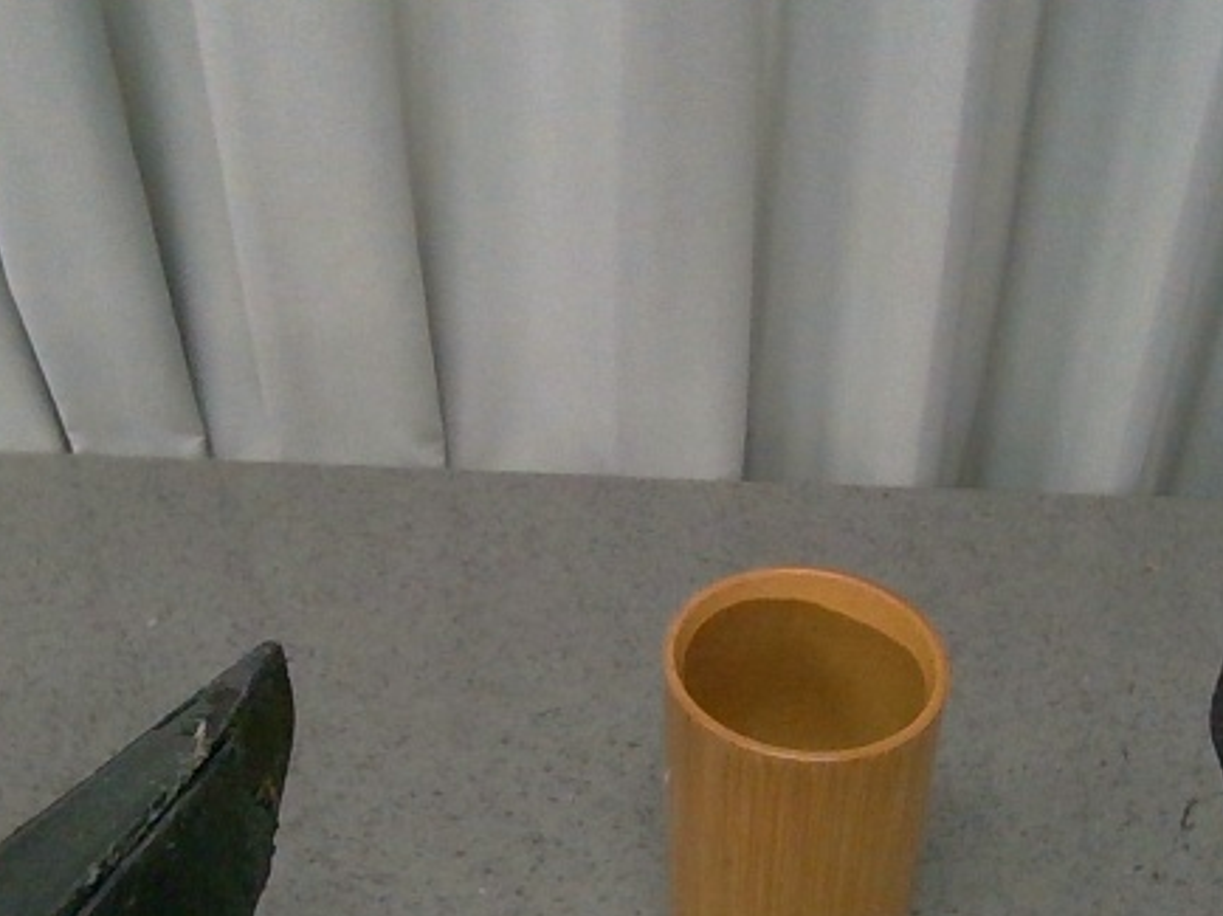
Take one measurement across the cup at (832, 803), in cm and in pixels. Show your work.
Actual size ≈ 7.4 cm
Edges: (669, 803), (925, 803)
Size in pixels = 925 − 669 = 256 px
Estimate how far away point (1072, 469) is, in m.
0.651
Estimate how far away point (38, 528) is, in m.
0.597
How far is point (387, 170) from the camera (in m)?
0.558
